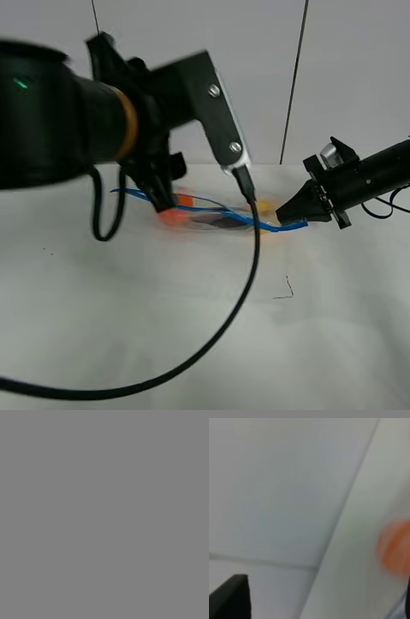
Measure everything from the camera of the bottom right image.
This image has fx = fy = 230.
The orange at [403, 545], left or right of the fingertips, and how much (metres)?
right 0.14 metres
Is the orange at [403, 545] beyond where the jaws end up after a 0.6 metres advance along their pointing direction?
no
